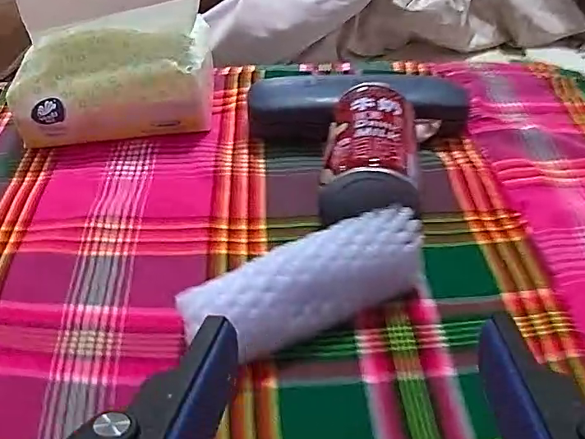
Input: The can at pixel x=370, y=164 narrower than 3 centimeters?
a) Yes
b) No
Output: b)
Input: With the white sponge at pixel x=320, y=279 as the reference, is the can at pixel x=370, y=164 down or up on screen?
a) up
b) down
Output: a)
